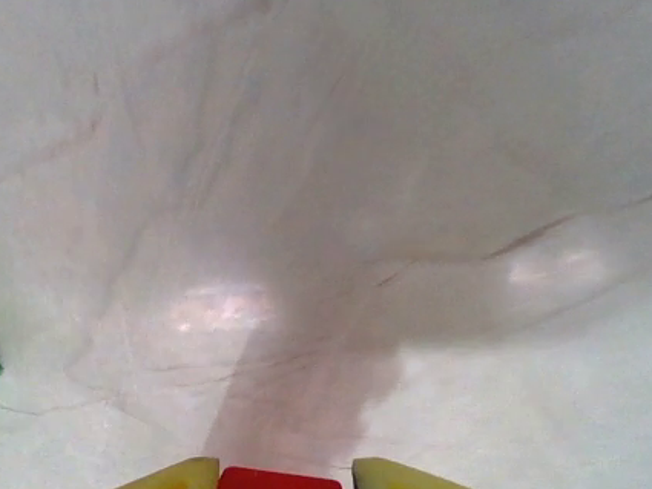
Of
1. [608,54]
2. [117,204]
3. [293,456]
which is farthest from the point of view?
[293,456]

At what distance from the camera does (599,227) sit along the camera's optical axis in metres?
0.096

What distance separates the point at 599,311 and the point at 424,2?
5.7cm

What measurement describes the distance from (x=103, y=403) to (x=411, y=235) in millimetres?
78

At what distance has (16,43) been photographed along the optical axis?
0.312ft

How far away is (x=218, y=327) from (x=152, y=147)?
3.7 centimetres

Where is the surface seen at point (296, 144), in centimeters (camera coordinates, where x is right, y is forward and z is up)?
(-0.5, 9.7, 1.6)

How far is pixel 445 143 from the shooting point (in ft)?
0.306

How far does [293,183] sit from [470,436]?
6.0cm

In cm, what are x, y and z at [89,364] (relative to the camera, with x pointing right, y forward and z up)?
(-5.0, 12.4, -2.6)

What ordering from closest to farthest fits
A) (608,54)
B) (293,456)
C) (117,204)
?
1. (608,54)
2. (117,204)
3. (293,456)

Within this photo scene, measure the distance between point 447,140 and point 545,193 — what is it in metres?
0.017

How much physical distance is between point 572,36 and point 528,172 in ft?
0.065

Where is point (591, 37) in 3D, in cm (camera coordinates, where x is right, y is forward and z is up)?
(3.5, 8.4, 2.8)

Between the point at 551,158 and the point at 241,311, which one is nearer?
the point at 551,158

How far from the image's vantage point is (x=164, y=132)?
0.099 metres

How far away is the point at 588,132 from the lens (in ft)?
0.295

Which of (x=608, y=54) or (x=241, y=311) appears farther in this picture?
(x=241, y=311)

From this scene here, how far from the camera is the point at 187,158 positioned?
10.0 cm

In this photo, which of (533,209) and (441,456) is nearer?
(533,209)

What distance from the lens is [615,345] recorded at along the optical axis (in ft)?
0.343

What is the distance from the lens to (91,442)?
0.135m

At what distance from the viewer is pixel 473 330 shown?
10.7 cm
